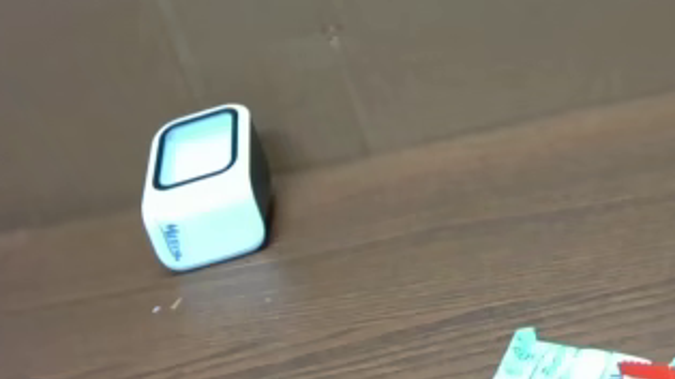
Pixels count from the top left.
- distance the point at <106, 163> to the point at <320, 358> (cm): 42
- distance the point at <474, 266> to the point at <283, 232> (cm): 19
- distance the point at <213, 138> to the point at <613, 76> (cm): 34
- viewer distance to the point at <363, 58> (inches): 24
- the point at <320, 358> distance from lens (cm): 42
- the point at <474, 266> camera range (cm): 44
